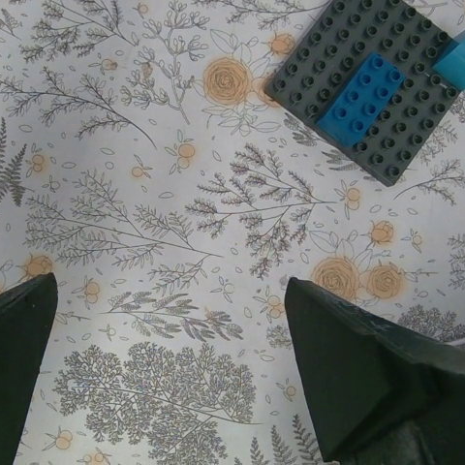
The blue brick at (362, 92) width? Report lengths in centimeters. 3.2 cm
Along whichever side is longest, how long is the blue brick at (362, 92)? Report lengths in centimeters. 6.9 cm
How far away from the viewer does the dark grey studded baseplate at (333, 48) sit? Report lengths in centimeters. 33.1 cm
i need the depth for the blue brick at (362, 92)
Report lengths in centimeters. 31.0 cm
